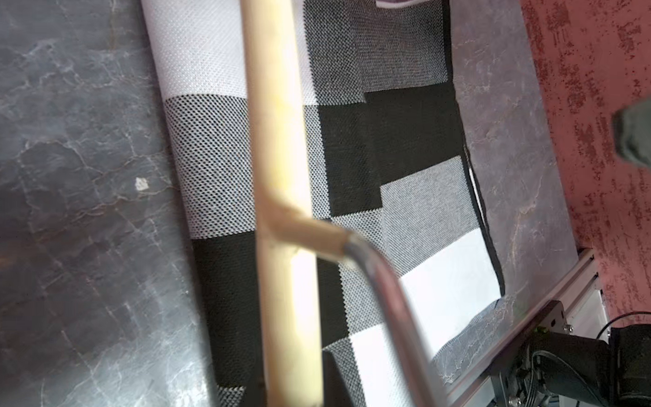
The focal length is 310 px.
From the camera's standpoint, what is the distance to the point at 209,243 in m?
0.166

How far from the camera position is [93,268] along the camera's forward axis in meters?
0.142

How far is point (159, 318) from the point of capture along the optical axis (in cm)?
15.9

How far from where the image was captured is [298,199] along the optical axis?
0.069 metres

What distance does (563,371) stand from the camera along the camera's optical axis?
14.34 inches

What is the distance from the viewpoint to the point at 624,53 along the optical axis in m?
0.537

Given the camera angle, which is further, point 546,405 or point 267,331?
point 546,405

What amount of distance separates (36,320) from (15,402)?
0.030 m

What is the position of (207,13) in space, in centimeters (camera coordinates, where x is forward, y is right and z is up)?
(16.4, -6.6, 10.0)

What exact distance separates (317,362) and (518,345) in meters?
0.395

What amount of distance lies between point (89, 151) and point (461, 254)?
1.081 ft

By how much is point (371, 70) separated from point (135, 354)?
0.862 ft

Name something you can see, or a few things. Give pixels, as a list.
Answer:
- cream hanger (271, 109)

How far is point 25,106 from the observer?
131mm

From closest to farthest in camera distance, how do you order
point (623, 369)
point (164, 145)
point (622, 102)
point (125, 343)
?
point (125, 343) → point (164, 145) → point (623, 369) → point (622, 102)

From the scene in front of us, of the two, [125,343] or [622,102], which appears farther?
[622,102]

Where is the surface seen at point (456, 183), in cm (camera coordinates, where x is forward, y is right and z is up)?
(34.4, 13.6, 2.1)

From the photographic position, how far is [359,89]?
0.260 m
